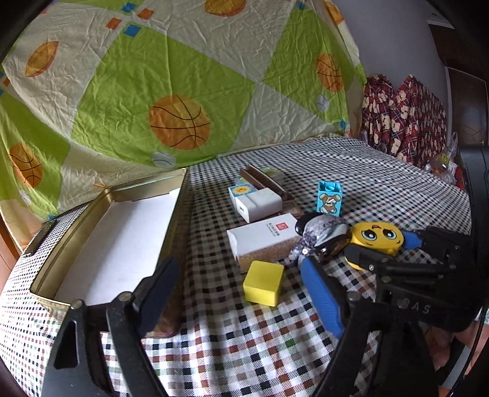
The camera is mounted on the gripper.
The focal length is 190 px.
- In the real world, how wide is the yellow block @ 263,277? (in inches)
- 1.1 inches
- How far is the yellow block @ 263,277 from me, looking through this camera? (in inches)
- 5.6 inches
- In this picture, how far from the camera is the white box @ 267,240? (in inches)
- 7.0 inches
